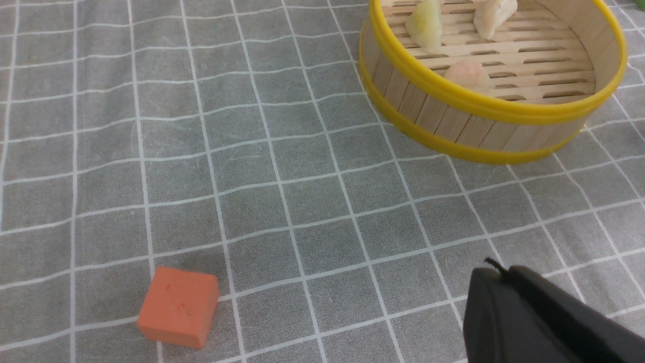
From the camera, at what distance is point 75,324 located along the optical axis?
27.8 cm

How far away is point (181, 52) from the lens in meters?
0.41

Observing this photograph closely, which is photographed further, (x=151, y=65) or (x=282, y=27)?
(x=282, y=27)

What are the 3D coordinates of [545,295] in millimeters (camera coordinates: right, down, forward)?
(48, 23, 99)

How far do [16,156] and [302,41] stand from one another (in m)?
0.26

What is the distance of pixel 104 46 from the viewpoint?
1.309ft

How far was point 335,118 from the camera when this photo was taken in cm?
39.1

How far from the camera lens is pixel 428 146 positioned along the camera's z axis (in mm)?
387

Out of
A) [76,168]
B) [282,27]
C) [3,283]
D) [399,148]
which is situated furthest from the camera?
[282,27]

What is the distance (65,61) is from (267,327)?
283 mm

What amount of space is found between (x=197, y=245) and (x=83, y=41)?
224 mm

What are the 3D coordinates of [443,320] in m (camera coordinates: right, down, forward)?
(0.080, 0.091, 0.311)

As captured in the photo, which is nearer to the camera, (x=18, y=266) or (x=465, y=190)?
(x=18, y=266)

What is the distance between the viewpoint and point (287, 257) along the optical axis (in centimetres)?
31.8

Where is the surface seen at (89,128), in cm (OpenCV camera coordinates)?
(-18.2, -4.5, 35.3)

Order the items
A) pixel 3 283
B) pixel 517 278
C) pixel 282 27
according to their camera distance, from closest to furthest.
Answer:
1. pixel 517 278
2. pixel 3 283
3. pixel 282 27

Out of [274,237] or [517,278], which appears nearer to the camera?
[517,278]

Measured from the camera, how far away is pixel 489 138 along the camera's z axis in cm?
36.0

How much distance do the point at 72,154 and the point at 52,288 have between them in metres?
0.10

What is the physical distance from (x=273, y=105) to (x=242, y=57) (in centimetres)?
6.2

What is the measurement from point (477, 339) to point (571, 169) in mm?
349

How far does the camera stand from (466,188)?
14.67 inches

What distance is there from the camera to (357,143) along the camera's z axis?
379 millimetres
